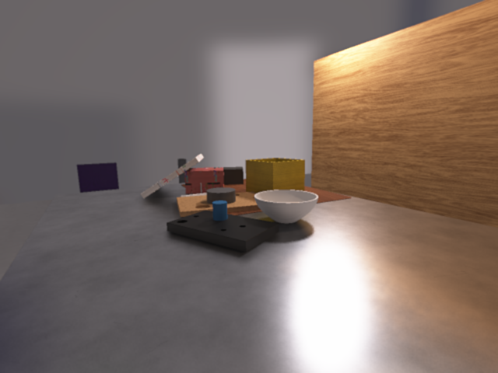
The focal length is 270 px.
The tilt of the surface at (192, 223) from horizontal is 0°.
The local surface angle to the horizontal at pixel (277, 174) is 90°.
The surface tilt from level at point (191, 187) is 90°.
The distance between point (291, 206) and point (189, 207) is 187 millimetres.
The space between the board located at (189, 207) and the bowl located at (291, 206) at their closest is 31 millimetres.
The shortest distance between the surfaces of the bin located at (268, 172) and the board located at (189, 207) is 7 millimetres.
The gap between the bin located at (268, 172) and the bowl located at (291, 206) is 92 millimetres.
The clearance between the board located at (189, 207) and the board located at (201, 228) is 12 millimetres.
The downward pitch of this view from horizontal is 10°.
